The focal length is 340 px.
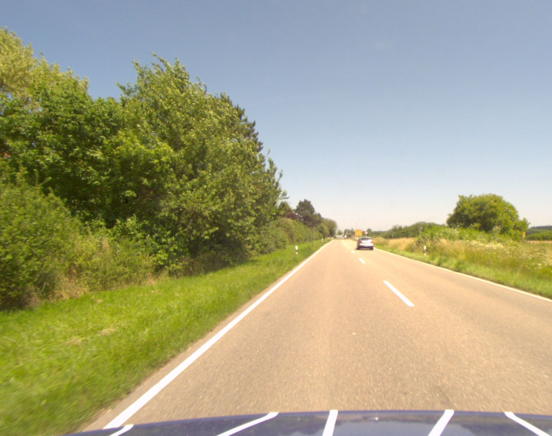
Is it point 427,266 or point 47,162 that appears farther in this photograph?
point 427,266

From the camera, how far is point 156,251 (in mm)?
15338

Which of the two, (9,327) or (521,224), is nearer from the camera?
(9,327)

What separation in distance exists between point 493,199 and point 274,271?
26628 mm

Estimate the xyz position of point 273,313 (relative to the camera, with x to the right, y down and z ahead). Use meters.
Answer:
(0.01, 2.09, 7.45)

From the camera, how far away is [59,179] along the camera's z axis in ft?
45.1

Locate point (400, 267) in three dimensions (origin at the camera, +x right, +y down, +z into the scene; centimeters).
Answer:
(658, 259, 1685)

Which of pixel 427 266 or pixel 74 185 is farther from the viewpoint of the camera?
pixel 427 266

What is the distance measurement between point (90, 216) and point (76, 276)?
16.6 ft

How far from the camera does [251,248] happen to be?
2761cm

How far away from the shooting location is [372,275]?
13.5m

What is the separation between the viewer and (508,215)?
29.6 meters

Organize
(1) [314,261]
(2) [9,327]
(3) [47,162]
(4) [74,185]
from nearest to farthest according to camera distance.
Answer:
(2) [9,327], (3) [47,162], (4) [74,185], (1) [314,261]

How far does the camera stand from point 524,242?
2774 cm

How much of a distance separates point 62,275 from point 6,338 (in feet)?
12.3

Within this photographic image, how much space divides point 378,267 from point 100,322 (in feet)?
41.3

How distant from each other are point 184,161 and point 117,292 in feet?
20.7

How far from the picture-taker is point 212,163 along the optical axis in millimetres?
17832

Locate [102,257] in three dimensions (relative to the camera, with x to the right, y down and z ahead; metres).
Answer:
(-5.88, 1.45, 13.19)

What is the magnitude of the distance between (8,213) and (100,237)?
4574mm

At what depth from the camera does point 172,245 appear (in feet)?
50.7

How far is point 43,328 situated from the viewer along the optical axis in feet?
26.6

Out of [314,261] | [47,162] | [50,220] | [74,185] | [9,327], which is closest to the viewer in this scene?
[9,327]
